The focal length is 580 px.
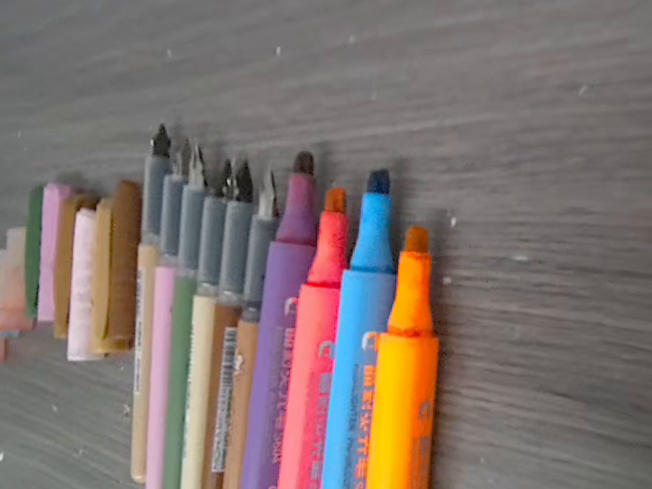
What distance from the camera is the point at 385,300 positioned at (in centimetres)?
15.2

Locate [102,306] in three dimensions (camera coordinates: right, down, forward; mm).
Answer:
(-81, 23, 247)

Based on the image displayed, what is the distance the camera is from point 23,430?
316mm

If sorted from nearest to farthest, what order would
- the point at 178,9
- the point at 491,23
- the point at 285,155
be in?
the point at 491,23 → the point at 285,155 → the point at 178,9

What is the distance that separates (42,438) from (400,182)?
224 millimetres

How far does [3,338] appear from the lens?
341 mm

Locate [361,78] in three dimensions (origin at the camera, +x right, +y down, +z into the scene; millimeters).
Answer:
(12, -46, 178)

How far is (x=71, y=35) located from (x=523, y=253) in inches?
10.42

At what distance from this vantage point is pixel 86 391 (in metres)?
0.277

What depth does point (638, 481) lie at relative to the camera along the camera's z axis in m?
0.108

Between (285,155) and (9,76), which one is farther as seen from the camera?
(9,76)

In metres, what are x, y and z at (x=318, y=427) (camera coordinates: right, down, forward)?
(-0.001, 0.047, 0.161)

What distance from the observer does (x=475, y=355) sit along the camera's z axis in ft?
0.461

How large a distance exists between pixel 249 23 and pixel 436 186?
0.337 ft

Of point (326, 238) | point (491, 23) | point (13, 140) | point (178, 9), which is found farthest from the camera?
point (13, 140)

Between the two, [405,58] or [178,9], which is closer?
[405,58]

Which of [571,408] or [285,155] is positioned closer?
[571,408]

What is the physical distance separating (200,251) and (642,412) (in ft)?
0.486

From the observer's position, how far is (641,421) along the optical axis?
0.358 ft

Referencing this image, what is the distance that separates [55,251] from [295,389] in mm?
158

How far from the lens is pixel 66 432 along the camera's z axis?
11.27 inches

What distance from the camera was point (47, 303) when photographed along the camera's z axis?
28.3cm

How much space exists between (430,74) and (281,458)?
108 millimetres
